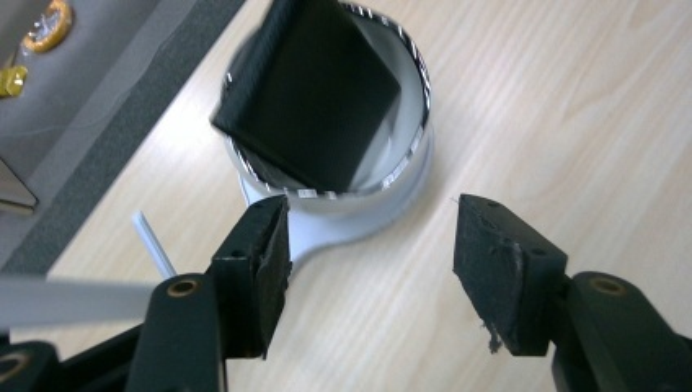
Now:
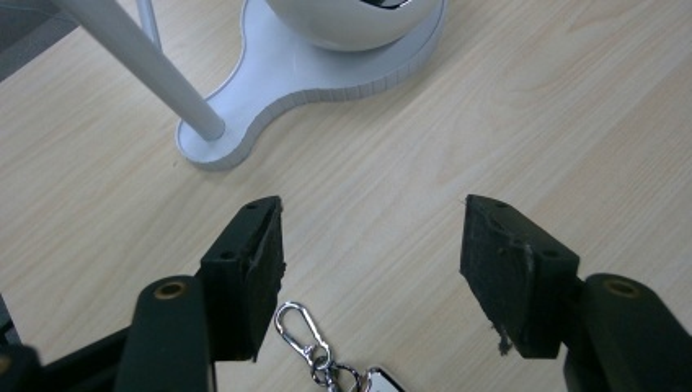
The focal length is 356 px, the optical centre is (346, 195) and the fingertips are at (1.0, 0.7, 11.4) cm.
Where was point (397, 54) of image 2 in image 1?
[397, 192]
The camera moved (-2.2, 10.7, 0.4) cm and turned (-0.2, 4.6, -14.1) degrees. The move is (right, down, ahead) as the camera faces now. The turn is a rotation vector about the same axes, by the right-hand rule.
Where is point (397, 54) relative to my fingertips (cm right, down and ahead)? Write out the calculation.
Same point in image 1: (397, 192)
Lens distortion: small
With the camera's turn undone = (397, 192) rotated by (0.2, -4.6, 14.1) degrees = (368, 200)
Parallax in y = 200 - 54 = 146 px
Pixels from centre = 200 - 195 = 5 px
Depth = (focal length * move down - pixels from centre * move ahead) / parallax = (356 * 10.7 - 5 * 0.4) / 146 = (3809.2 - 2) / 146 = 3807.2 / 146 = 26.1 cm
Right of the camera = (x - centre x) * depth / focal length = (397 - 346) * 26.1 / 356 = 3.7 cm
Down from the camera = (y - centre y) * depth / focal length = (54 - 195) * 26.1 / 356 = -10.3 cm
From the fingertips = (right, down, depth) - fingertips = (3.7, -10.3, 26.1) - (1.0, 0.7, 11.4) = (2.7, -11.0, 14.7) cm
If I closed now, would that point be between the fingertips? no
